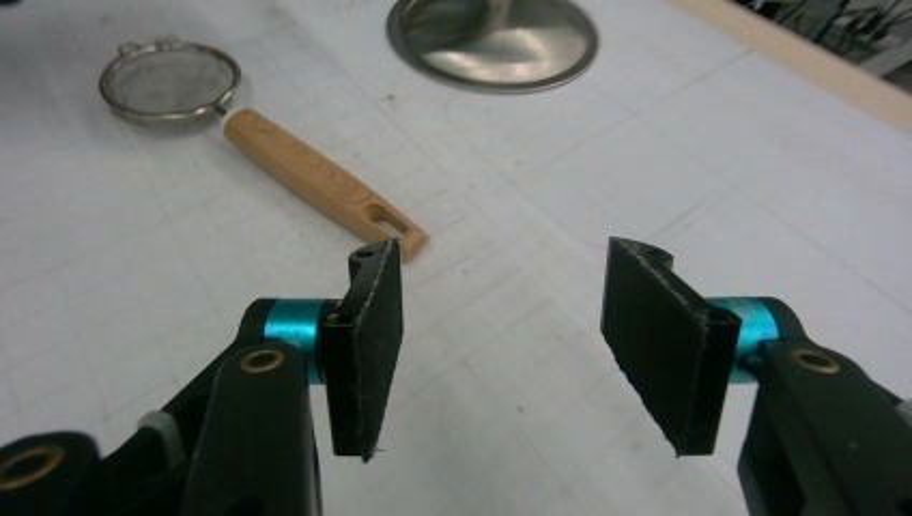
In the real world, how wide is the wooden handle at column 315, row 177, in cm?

2.1

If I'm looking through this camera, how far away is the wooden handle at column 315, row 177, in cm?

21.9

